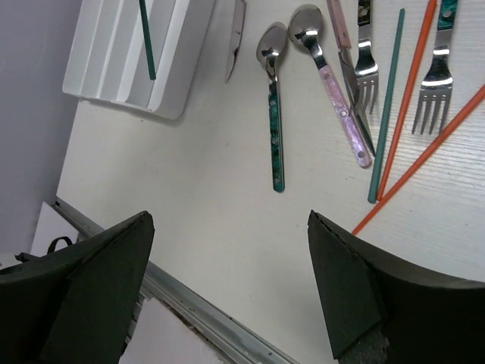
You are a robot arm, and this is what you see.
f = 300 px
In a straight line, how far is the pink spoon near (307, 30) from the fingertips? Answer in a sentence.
The separation between the fingertips and the pink spoon near (307, 30) measures 275 millimetres.
